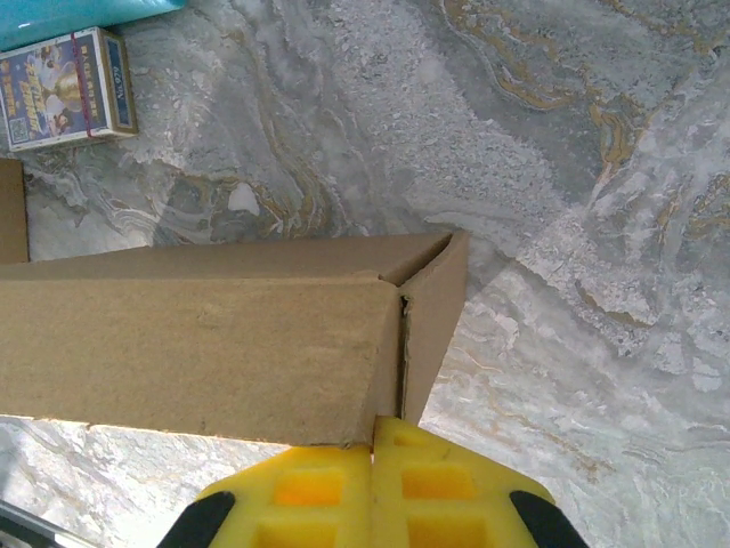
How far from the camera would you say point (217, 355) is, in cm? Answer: 9.2 cm
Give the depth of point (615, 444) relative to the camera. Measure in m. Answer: 0.223 m
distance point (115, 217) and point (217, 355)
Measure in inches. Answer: 9.9 in
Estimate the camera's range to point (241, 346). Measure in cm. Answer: 9.1 cm
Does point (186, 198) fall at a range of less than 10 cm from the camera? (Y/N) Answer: N
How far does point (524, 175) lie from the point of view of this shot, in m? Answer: 0.217 m
